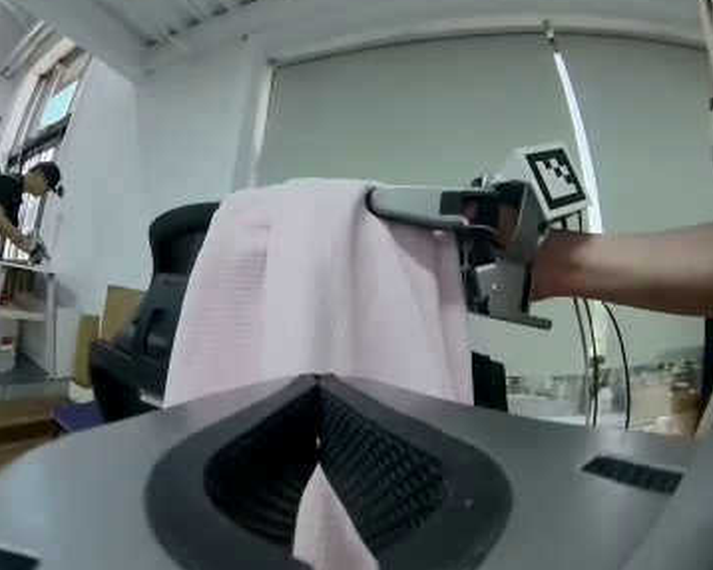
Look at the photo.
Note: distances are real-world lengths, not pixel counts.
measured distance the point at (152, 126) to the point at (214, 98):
0.6 m
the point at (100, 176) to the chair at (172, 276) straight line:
2.5 m
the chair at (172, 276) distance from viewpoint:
0.3 m
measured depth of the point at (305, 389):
0.1 m
